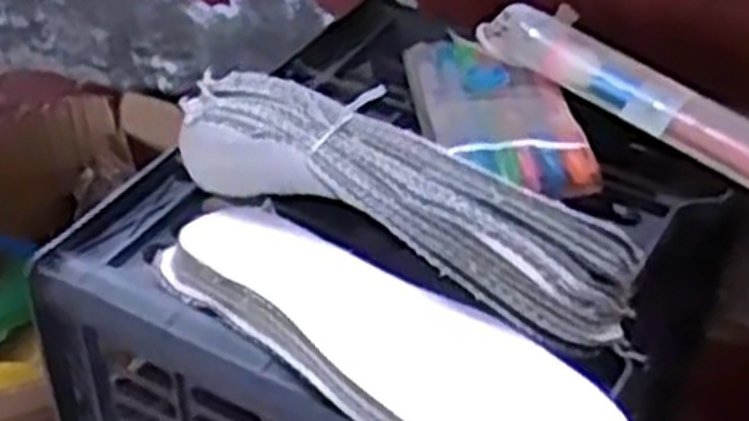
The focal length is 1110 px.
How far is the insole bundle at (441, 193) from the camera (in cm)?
53.7
